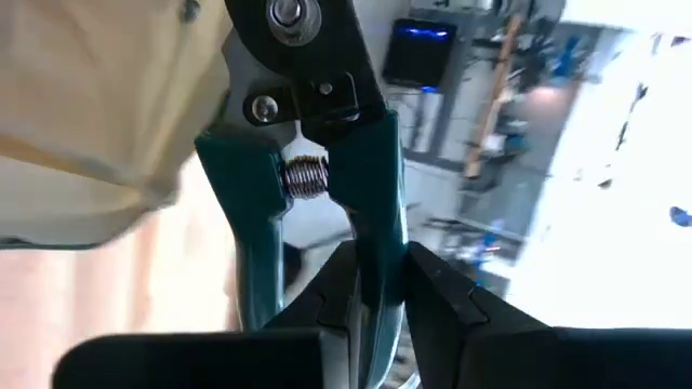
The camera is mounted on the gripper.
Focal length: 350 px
more distant of the surface at (402, 95) / the surface at (330, 272) = The surface at (402, 95)
camera range to the surface at (604, 41) = 3.11 m
depth to the surface at (50, 367) = 0.25 m
distance camera to the surface at (573, 317) = 3.44 m
distance from the surface at (604, 41) to the surface at (573, 317) = 2.60 m
